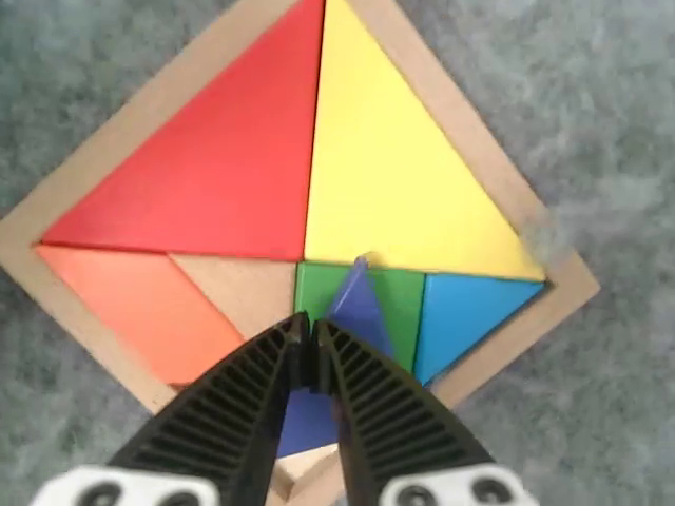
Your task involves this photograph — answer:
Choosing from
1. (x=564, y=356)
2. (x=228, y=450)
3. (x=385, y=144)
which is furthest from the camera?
(x=564, y=356)

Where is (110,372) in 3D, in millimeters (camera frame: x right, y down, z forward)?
(-62, 35, 135)

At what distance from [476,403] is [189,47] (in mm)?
132

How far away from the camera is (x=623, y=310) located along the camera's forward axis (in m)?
0.15

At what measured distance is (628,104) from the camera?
137 millimetres

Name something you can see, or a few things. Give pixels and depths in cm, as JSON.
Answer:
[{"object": "tray", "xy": [475, 170], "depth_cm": 13.0}, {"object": "green square", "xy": [406, 306], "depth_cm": 13.4}]

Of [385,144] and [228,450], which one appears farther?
[385,144]

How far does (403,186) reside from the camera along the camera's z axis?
129 millimetres

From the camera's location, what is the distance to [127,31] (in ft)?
0.42

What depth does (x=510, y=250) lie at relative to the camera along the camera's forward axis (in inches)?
5.27

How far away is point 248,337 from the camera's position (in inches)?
5.26

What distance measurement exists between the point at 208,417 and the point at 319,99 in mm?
81

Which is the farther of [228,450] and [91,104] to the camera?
[91,104]

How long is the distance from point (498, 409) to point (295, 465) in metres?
0.07

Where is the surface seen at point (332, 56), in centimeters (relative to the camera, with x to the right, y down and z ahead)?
(0.0, -4.9, 12.3)

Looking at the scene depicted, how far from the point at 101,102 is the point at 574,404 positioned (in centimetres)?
16.8

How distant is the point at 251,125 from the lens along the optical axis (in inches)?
4.90

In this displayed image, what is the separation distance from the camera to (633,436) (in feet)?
0.51
